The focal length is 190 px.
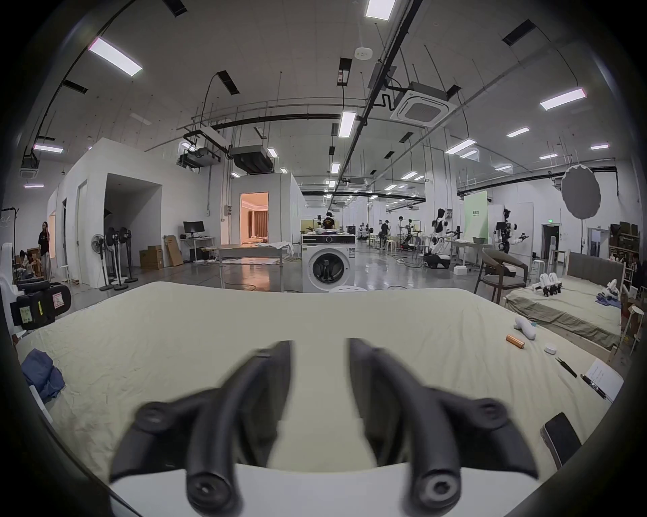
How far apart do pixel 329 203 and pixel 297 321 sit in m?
7.837

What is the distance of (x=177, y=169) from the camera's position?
4332 mm

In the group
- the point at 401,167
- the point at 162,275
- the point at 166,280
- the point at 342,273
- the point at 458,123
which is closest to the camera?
the point at 342,273

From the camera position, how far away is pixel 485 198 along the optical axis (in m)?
3.666

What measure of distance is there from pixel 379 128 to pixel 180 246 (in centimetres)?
845.1

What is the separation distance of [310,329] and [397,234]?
809.5 cm

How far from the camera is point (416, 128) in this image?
6041mm

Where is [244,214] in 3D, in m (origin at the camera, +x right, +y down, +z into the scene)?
(-3.111, -1.731, 6.977)

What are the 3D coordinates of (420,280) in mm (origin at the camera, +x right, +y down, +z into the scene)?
(1852, 415, 3381)

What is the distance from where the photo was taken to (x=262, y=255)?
1995 millimetres

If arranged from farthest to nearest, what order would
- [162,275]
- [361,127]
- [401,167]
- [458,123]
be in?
[401,167] > [458,123] > [361,127] > [162,275]

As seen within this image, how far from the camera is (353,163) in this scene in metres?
8.294

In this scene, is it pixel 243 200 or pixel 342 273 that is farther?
pixel 243 200

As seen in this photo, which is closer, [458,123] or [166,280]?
[166,280]

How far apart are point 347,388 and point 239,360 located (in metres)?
0.272

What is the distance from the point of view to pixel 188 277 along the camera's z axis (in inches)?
131.88

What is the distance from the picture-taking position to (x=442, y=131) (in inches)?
221.59

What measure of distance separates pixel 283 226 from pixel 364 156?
17.103 feet

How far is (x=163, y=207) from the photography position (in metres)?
4.037

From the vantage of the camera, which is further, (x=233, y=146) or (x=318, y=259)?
(x=233, y=146)

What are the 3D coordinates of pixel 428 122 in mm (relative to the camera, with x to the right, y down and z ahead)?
(2192, -2869, 2962)

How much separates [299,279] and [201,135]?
566.8 cm

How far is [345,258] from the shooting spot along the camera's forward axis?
6.908ft
